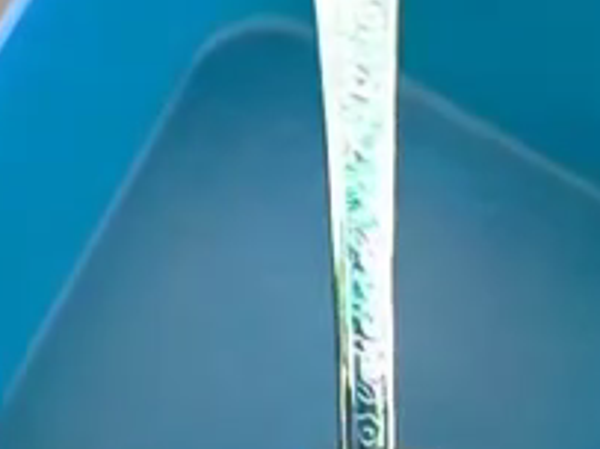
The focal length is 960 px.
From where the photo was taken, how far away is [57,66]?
11.6cm

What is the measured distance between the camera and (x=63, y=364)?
0.155 metres

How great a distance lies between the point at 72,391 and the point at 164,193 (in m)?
0.037

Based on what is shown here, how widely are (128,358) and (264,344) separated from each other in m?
0.023

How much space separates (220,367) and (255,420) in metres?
0.011

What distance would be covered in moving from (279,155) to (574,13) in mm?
55

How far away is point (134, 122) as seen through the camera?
0.530ft

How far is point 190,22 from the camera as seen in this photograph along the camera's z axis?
0.533 ft

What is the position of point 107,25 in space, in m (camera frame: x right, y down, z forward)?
(-0.025, -0.026, 0.127)

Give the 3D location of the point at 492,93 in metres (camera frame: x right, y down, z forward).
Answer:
(0.033, -0.022, 0.171)

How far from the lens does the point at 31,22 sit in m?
0.102

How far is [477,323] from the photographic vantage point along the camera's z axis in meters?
0.170

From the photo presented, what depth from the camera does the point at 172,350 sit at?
16.0 centimetres

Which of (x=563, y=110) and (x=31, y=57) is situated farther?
(x=563, y=110)

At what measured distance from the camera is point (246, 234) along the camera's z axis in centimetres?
16.8

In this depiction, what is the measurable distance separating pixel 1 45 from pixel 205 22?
74mm

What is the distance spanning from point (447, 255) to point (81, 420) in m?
0.070

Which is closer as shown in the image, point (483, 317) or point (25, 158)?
point (25, 158)

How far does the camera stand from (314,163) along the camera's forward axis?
17.4 cm

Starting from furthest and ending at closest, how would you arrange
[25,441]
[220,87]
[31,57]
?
[220,87] → [25,441] → [31,57]

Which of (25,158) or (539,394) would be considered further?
(539,394)

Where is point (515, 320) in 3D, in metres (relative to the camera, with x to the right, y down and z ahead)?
(0.038, 0.017, 0.172)

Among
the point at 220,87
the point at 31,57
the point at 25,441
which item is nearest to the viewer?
the point at 31,57
